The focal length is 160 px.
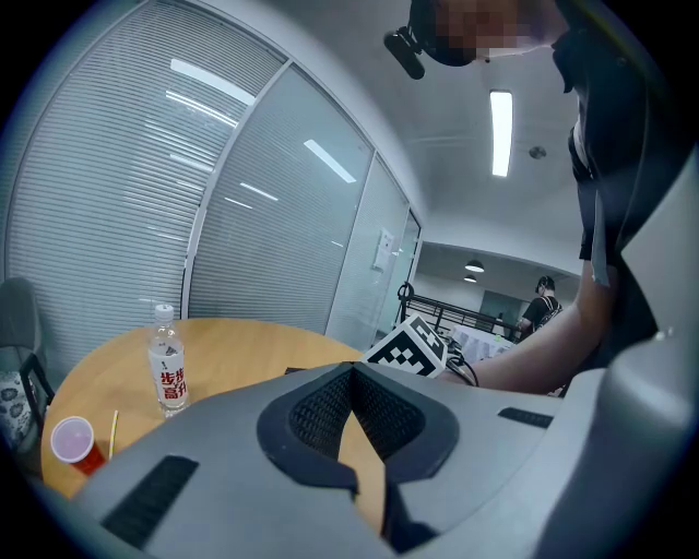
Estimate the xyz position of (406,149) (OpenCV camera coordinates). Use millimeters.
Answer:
(773, -1754, 1804)

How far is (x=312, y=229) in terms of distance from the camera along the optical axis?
1.128 metres

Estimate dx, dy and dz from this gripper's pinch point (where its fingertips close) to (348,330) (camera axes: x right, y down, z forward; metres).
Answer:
(-0.010, 0.510, 1.664)

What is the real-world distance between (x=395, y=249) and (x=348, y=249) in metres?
0.975

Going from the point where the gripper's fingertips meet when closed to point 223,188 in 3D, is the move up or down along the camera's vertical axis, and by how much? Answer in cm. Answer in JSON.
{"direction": "up", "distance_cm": 51.2}

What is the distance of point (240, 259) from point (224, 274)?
0.400 ft

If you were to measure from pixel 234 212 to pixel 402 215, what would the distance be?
199.8cm

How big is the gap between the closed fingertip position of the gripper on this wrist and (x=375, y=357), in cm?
6.7

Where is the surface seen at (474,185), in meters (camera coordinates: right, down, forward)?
(2.311, -1.746, 2.360)

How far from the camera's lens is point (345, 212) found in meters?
1.319

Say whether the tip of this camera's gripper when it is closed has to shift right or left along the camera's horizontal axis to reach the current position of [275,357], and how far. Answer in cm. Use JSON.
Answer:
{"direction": "left", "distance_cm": 26.8}

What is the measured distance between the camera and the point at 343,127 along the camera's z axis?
3.439 ft

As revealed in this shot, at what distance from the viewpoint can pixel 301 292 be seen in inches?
46.82

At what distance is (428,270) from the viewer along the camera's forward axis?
501.6 cm

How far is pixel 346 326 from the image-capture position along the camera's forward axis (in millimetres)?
1728

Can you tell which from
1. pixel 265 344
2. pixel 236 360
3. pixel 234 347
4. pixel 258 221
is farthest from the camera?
pixel 258 221

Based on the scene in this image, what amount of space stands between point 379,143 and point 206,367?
206.9 centimetres

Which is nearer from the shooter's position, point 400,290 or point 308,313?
point 308,313

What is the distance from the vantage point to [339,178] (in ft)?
3.856

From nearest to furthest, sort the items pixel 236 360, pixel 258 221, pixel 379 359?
1. pixel 379 359
2. pixel 236 360
3. pixel 258 221

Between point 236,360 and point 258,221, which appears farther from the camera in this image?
point 258,221

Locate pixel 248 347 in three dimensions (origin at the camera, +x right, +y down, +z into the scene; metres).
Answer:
(-0.369, 0.251, 0.525)

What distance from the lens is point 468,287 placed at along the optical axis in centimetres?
462.6

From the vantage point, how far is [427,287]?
17.076ft

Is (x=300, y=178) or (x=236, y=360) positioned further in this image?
(x=300, y=178)

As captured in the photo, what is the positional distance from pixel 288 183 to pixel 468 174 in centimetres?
302.5

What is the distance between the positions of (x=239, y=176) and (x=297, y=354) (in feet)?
3.009
